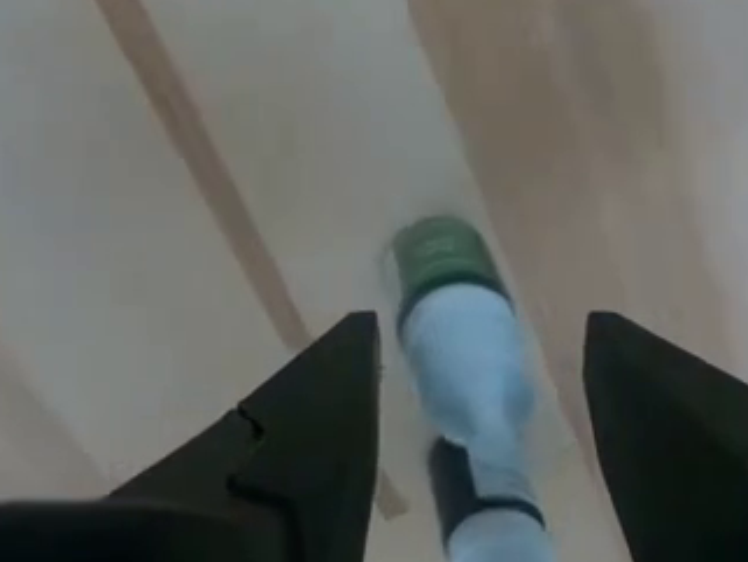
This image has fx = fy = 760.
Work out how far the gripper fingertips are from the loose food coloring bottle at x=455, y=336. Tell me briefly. The loose food coloring bottle at x=455, y=336 is located 5 mm from the end effector's fingertips.
